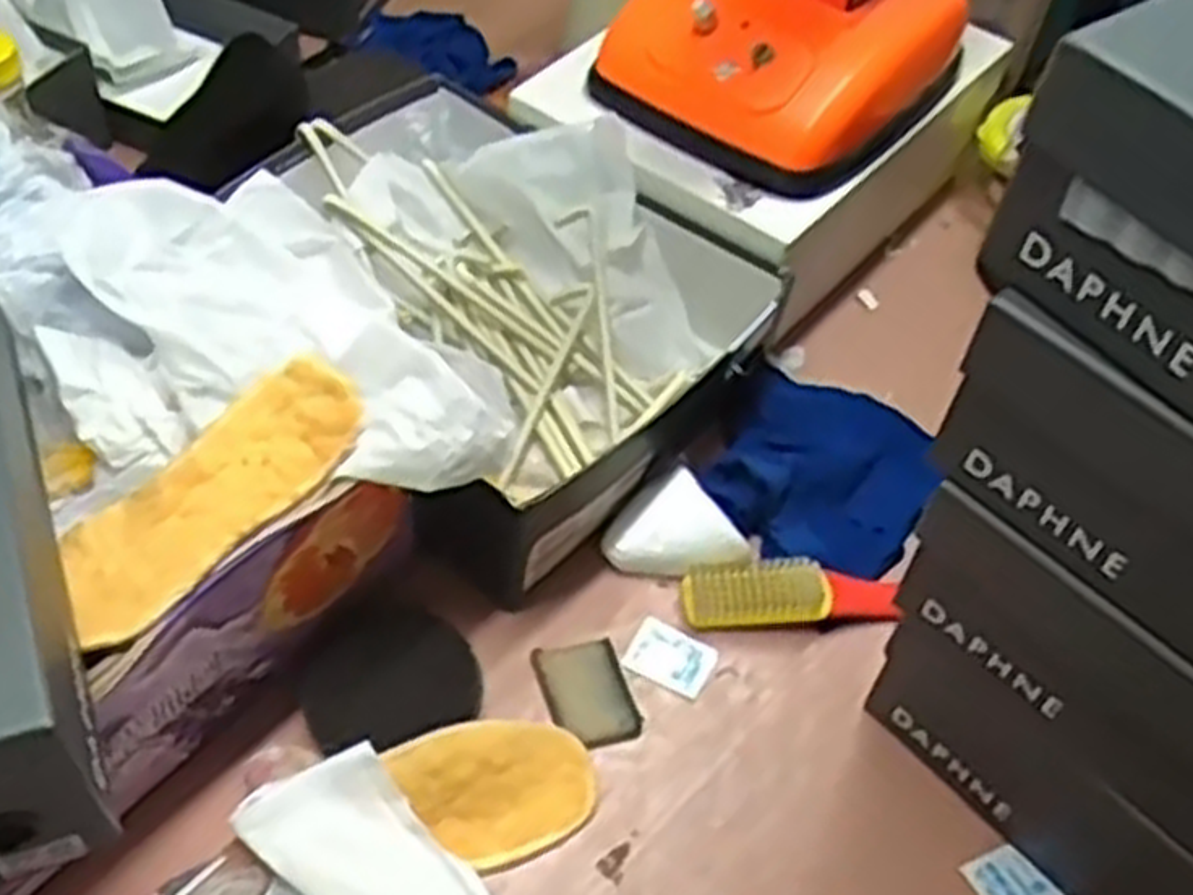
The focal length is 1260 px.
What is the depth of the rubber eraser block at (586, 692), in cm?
68.0
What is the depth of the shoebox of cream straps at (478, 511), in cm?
79.1
